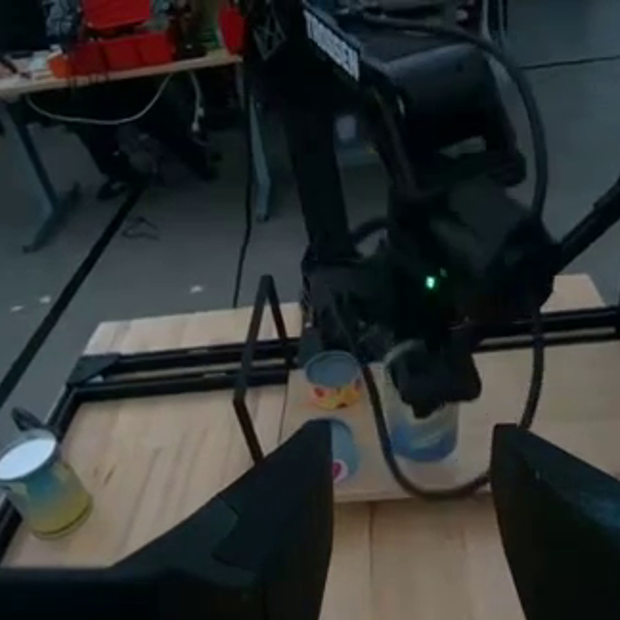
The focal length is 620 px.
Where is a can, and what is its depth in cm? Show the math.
Location: (33, 475)
Edge pixels: (13, 439), (68, 531)
Apparent size = √((68 - 13)² + (531 - 439)²) = 107 px
Real size ≈ 11.3 cm
Distance = focal length · real size / apparent size = 620 · 11.3 / 107 = 65.5 cm
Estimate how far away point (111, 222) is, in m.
3.33
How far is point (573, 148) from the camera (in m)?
3.33
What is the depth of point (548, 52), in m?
4.46
